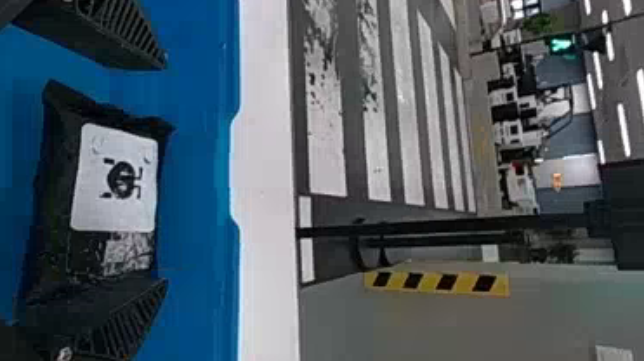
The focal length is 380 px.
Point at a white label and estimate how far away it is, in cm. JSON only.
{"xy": [113, 202], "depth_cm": 24.8}
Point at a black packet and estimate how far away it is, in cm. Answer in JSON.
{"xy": [103, 144], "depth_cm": 24.3}
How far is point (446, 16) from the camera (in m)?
5.709
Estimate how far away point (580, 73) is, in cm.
617.3
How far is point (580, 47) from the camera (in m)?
5.826
